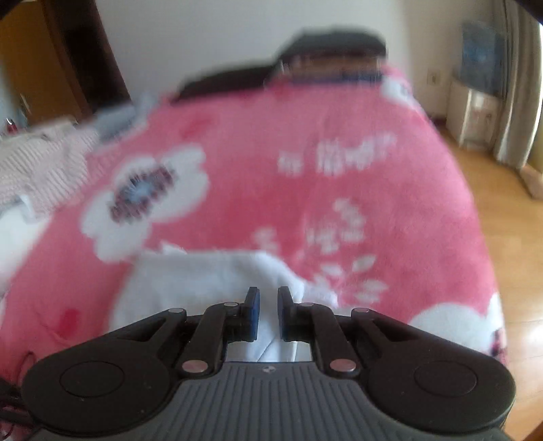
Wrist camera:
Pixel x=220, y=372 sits 2.2 inches from the camera.
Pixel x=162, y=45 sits 50.9 inches from the camera.
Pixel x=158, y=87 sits 61.6 inches from the camera.
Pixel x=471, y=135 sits 41.0 inches from the camera.
